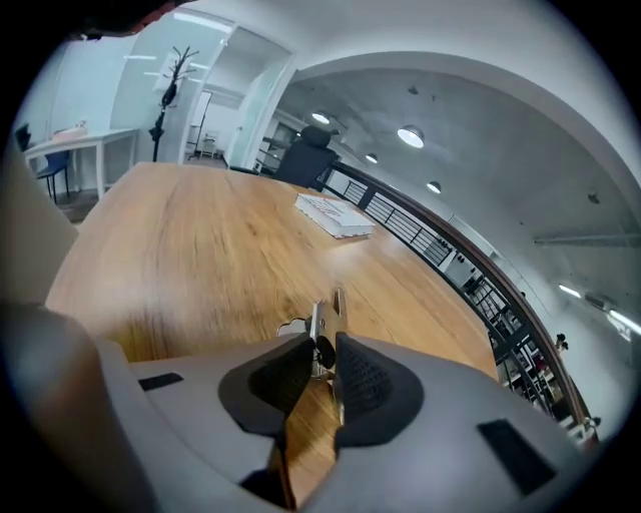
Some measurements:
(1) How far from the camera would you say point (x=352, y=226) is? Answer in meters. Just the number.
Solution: 0.392
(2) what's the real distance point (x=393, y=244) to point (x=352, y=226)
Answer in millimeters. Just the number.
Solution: 301
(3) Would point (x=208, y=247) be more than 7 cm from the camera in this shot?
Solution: yes
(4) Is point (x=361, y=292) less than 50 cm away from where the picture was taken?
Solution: yes
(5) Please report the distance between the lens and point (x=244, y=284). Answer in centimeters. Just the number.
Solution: 15.4
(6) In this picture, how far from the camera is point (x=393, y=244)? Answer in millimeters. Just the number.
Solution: 603
